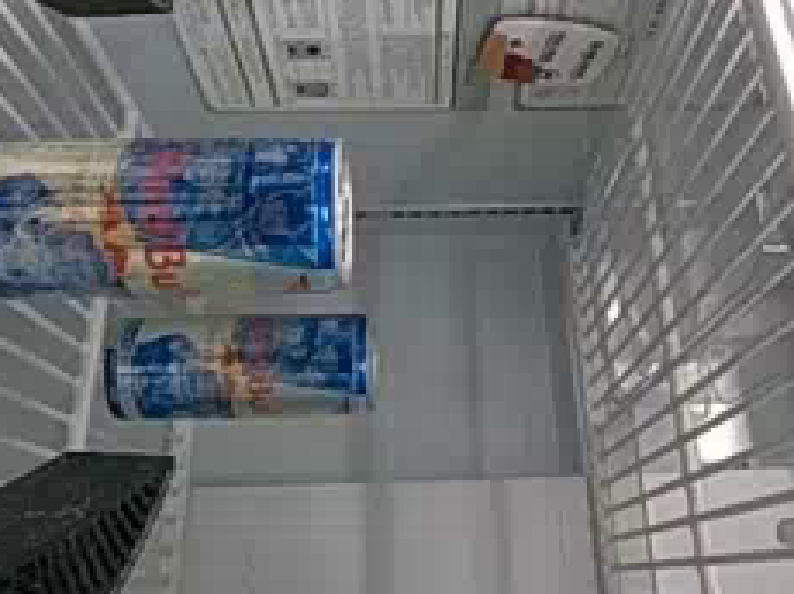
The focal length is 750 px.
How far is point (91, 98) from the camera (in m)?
0.374
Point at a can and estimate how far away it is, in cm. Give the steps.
Pixel: (143, 219)
Edges: (127, 143), (127, 295)
Span in the image = 295 - 143 = 152 px
Actual span ≈ 4.9 cm
Depth = focal length · actual span / span in the image = 750 · 4.9 / 152 = 24.2 cm
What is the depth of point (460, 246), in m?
0.589
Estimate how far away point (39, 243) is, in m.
0.229
